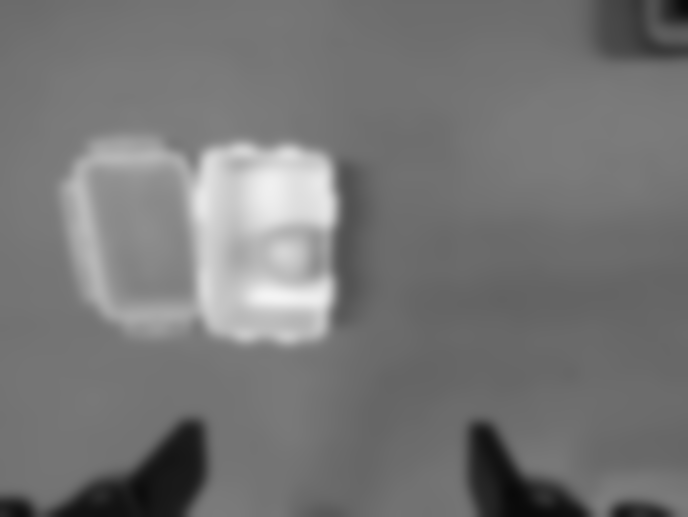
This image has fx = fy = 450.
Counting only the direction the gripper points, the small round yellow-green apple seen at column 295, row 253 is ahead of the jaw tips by 15 inches.
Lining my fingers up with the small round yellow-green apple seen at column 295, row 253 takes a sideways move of 3 inches left.
